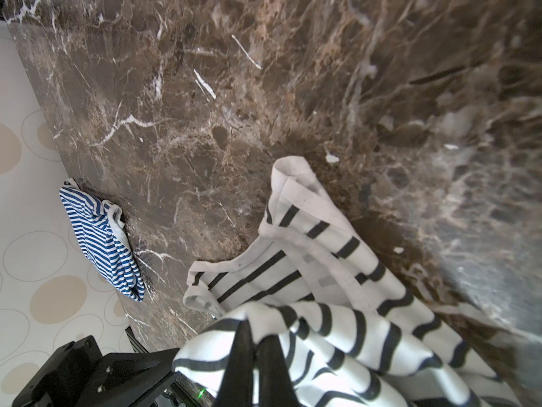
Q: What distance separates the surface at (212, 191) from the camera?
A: Approximately 0.196 meters.
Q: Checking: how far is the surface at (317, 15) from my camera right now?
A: Approximately 0.108 meters.
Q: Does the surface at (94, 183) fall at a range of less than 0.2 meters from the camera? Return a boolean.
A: False
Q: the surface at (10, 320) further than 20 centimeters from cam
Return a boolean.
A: True
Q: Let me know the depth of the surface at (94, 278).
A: Approximately 0.563 meters.
